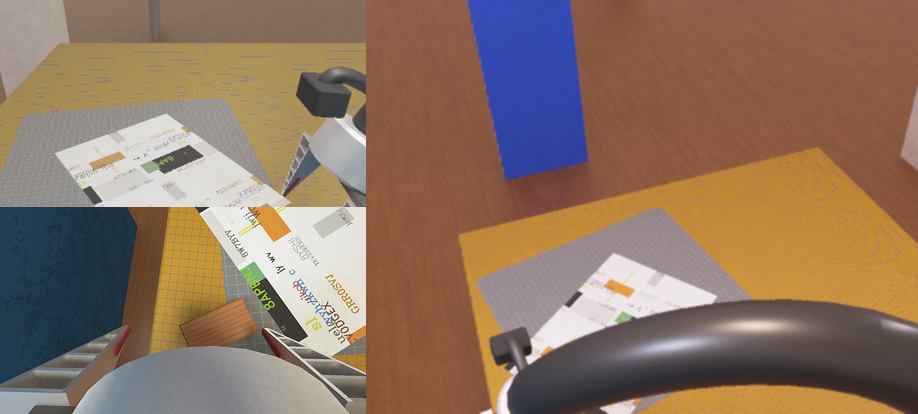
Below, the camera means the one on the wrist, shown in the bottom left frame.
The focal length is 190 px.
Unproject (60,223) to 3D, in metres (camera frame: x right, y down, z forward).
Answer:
(-0.290, -0.207, 0.450)

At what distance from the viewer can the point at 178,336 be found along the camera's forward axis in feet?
0.644

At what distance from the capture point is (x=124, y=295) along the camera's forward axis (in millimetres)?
878

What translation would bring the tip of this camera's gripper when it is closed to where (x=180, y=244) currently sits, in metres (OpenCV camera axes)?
(-0.012, -0.085, 0.084)

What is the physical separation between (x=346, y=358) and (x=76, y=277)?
23.08 inches

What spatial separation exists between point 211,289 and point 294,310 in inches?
3.38

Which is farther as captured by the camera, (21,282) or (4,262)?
(21,282)

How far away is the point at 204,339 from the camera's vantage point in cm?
17.1

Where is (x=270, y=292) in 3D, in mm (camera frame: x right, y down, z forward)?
(90, -18, 195)

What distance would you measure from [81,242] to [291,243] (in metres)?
0.535

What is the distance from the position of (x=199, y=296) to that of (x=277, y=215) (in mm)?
123

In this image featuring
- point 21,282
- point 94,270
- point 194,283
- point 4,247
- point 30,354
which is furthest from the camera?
point 94,270

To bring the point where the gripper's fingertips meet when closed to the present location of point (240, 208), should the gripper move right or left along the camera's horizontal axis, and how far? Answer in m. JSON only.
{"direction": "right", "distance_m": 0.055}

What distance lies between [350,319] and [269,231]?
0.119 meters

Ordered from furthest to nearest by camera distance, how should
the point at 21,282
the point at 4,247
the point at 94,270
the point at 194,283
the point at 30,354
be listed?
1. the point at 94,270
2. the point at 30,354
3. the point at 21,282
4. the point at 4,247
5. the point at 194,283

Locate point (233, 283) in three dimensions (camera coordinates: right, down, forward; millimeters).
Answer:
(53, -29, 200)

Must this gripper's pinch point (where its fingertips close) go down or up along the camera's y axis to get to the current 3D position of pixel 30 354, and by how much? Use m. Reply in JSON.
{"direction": "down", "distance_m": 0.083}

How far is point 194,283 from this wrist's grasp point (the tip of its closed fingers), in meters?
0.087

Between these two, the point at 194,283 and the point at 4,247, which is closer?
the point at 194,283

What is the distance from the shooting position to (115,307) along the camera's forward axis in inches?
31.36

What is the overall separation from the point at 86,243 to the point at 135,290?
0.363 m

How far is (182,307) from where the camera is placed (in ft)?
0.657

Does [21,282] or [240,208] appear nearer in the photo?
[240,208]

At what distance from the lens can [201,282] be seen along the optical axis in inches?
7.97

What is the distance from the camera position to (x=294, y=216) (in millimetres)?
205

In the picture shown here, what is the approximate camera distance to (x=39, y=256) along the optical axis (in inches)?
15.86

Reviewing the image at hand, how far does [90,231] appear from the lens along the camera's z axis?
57.2 cm
